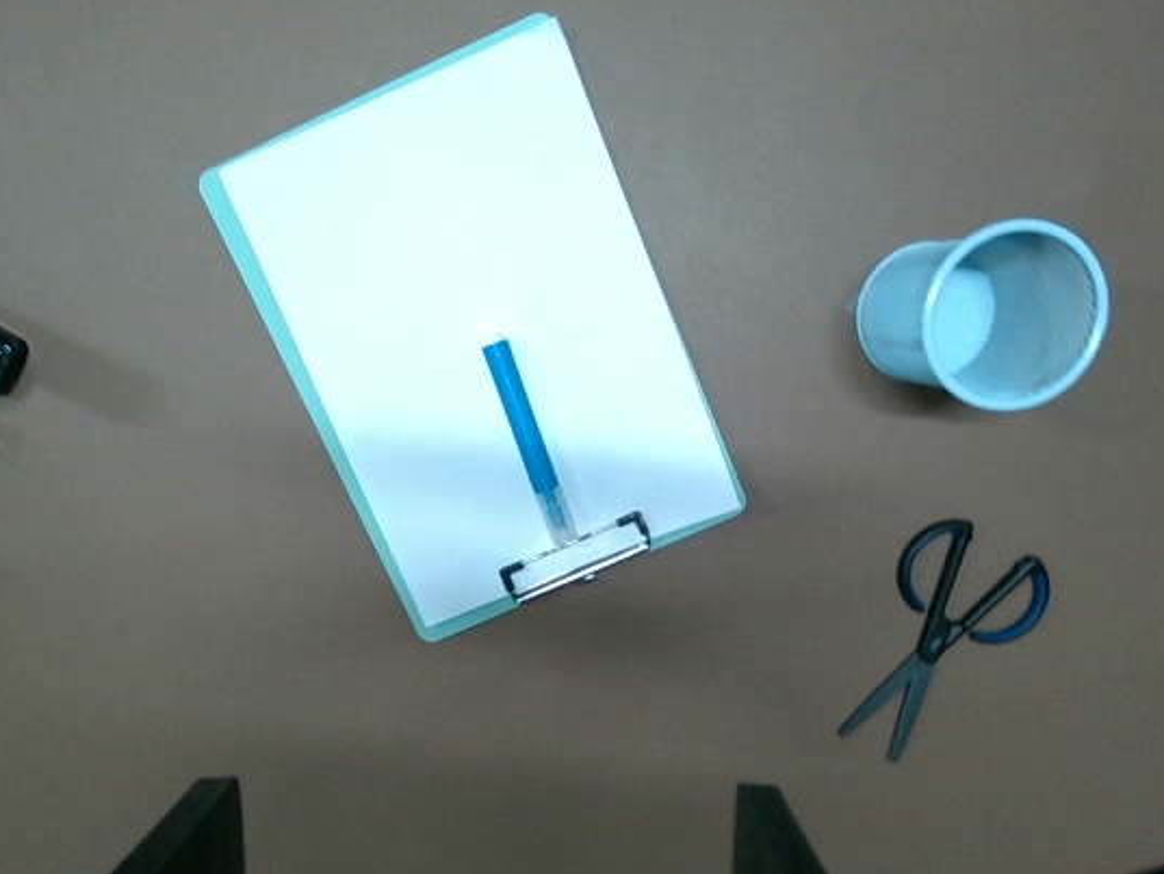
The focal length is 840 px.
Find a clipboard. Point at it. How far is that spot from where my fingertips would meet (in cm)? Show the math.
Where the fingertips would meet: pixel (496, 806), depth ~ 16.4 cm
Clipboard: pixel (397, 215), depth ~ 48.2 cm
Ahead = object depth - fingertip depth = 48.2 - 16.4 = 31.8 cm
Right of the fingertips ~ -7.8 cm
Down from the fingertips ~ -22.4 cm
Straight-line distance = sqrt(ahead**2 + right**2 + down**2) = sqrt(31.8**2 + (-7.8)**2 + (-22.4)**2) = 39.7 cm
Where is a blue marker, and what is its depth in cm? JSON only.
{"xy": [523, 434], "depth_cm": 49.7}
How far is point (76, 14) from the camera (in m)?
0.463
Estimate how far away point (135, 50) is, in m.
0.467
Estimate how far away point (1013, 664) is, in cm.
53.5
